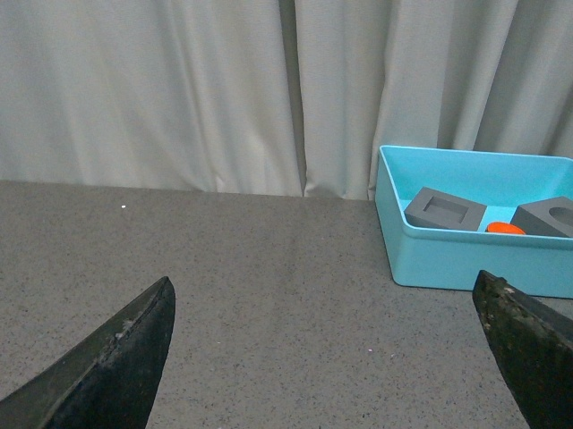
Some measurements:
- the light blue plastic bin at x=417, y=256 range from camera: 0.438 m
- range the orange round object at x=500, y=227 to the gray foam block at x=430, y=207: 0.110 m
